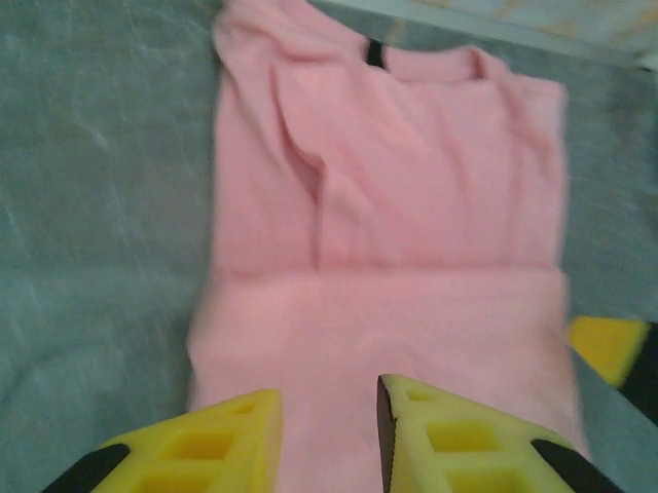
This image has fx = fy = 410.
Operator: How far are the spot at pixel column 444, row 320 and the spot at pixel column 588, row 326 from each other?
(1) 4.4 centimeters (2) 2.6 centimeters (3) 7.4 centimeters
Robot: (3)
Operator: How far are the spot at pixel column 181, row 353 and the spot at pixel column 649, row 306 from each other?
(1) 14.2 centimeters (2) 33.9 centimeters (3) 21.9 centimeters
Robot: (2)
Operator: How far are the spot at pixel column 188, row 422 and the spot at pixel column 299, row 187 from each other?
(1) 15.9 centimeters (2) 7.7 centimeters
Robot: (1)
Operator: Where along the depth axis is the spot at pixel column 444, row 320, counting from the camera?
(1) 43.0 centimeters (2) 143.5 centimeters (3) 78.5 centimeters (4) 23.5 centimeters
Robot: (4)
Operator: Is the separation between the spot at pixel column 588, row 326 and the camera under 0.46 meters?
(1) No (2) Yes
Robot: (2)
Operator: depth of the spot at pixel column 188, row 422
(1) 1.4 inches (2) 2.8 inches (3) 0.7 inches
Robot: (2)
